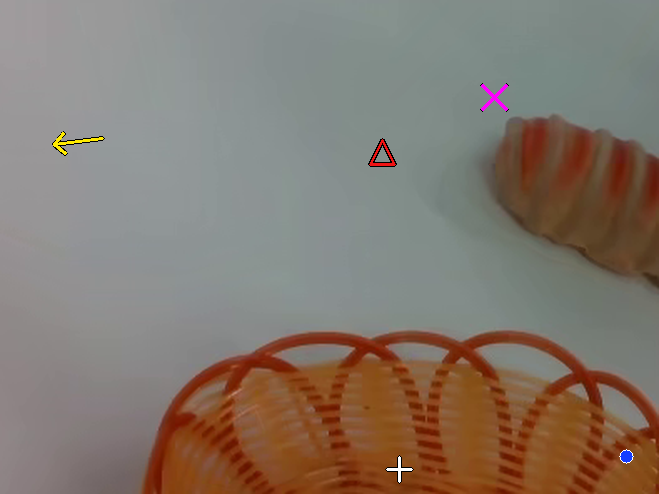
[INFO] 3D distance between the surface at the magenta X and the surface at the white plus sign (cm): 24
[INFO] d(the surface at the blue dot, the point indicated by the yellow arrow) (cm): 23
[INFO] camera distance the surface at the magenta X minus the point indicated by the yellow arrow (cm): 10
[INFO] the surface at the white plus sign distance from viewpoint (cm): 31
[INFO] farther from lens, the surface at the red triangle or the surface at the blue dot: surface at the red triangle
